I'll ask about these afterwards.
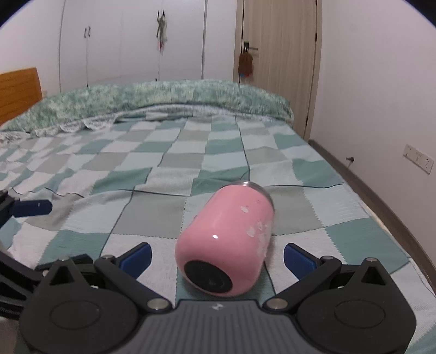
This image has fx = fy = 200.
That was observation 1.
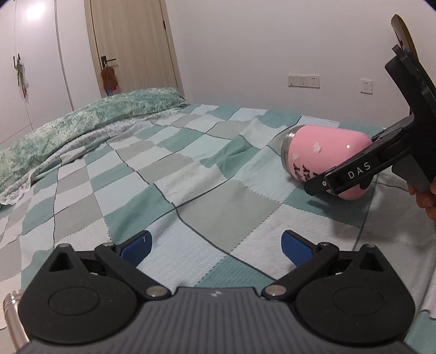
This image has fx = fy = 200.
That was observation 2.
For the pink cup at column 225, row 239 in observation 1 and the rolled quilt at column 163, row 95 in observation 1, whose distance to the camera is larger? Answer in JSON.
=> {"result": "rolled quilt"}
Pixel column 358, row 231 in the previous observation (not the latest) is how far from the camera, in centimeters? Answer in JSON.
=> {"result_cm": 24.5}
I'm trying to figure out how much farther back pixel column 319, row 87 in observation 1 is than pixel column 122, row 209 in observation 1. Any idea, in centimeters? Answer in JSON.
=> {"result_cm": 149.8}
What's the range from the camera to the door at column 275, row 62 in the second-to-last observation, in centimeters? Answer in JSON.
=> {"result_cm": 170.1}
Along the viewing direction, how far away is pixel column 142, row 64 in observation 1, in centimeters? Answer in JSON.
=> {"result_cm": 165.0}
